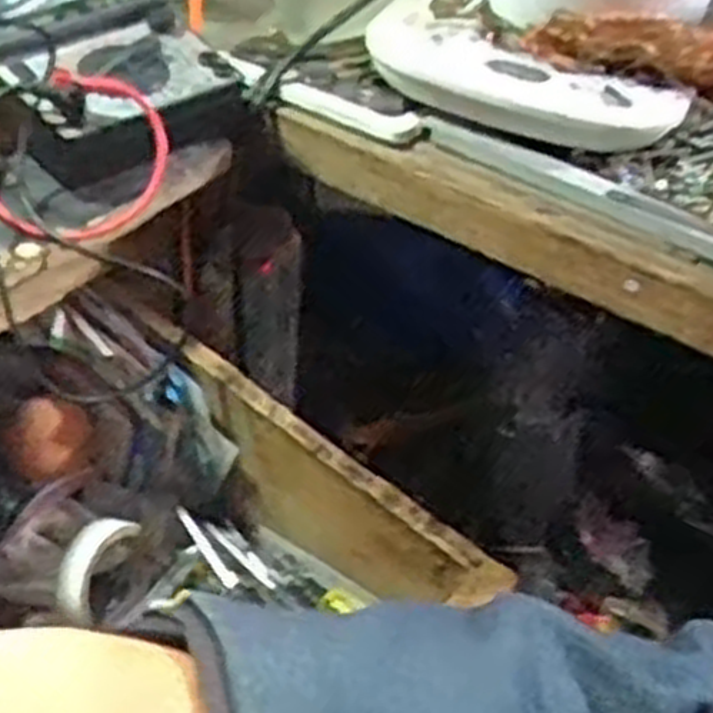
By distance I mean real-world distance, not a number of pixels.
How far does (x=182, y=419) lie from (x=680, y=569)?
413mm

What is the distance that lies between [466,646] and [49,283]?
34.8 cm

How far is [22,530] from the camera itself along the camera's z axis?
59.0cm

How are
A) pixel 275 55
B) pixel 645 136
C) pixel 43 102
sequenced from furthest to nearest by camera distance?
pixel 275 55 → pixel 645 136 → pixel 43 102

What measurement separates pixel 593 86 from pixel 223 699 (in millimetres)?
413

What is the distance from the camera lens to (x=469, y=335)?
2.660 feet

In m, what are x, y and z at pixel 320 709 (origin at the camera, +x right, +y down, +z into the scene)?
(-0.009, 0.084, 0.271)

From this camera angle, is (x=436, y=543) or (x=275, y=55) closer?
(x=436, y=543)

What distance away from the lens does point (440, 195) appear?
1.926 ft

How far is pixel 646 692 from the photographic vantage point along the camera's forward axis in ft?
1.073

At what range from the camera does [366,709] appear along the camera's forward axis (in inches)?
10.96

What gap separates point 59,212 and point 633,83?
29.5 centimetres

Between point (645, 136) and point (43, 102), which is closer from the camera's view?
point (43, 102)

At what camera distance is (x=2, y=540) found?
1.882 feet

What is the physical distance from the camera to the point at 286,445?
566 mm

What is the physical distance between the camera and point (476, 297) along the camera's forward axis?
30.83 inches

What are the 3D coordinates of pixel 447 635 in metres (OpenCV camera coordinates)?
(0.026, 0.079, 0.327)

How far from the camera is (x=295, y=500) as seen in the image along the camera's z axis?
0.575 metres

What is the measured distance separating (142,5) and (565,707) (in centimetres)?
43.3

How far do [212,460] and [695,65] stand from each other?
322mm

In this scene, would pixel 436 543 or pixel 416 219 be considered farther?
pixel 416 219

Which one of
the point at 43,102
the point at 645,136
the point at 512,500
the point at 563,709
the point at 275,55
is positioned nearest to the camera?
the point at 563,709

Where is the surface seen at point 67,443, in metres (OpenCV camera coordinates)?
(-0.155, 0.047, 0.600)
